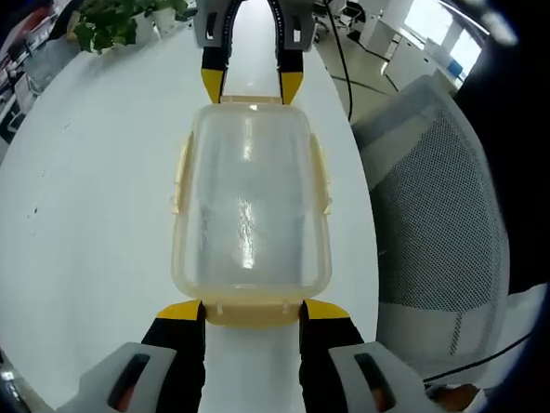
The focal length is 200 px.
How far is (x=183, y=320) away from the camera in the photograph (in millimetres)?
74

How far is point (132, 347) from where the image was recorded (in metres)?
0.045

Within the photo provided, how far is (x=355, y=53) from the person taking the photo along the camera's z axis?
2.100m

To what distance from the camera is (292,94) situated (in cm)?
16.9

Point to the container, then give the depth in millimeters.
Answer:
(251, 204), 179 millimeters

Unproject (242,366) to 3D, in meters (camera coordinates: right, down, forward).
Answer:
(-0.032, 0.173, 0.161)

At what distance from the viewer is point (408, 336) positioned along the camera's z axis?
0.635 ft

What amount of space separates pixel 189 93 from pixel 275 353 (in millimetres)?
413

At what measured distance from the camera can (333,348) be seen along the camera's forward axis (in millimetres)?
59

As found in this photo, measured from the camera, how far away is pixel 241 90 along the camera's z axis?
30.5cm

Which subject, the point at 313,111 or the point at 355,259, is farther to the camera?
the point at 313,111

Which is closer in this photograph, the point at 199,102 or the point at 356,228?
the point at 356,228

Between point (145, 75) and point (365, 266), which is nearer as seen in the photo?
point (365, 266)

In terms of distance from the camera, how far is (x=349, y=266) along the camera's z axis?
0.711 feet

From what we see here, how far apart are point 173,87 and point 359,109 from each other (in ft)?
5.573

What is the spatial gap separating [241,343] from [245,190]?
161 mm

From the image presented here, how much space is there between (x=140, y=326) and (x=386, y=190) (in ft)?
1.341

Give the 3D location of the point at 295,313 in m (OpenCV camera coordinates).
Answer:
(0.013, 0.063, 0.103)
